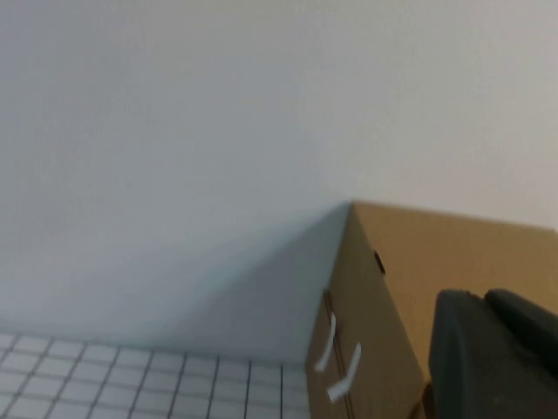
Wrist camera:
camera range to the point at <272, 242> = 69 cm.
the point at <313, 123> distance from lens = 62 cm.
depth at the point at <493, 206> = 67 cm.
depth to the point at <425, 187> = 66 cm.
distance camera to the point at <196, 142> = 63 cm.
camera depth of the point at <224, 301> = 74 cm.
viewer distance to the point at <318, 250> = 70 cm.
